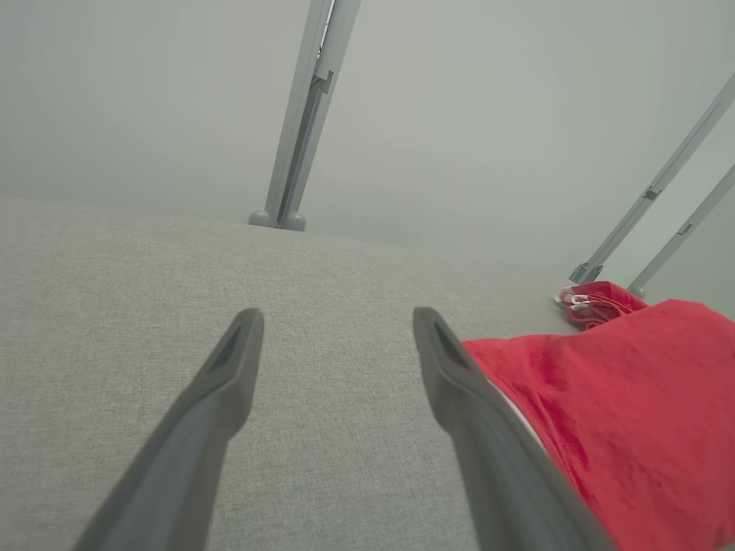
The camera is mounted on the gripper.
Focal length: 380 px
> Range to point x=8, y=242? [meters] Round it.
Around 0.25 metres
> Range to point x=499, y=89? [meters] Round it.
Around 0.76 metres
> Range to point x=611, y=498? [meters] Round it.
Around 0.22 metres
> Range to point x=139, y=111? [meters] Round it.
Around 0.54 metres
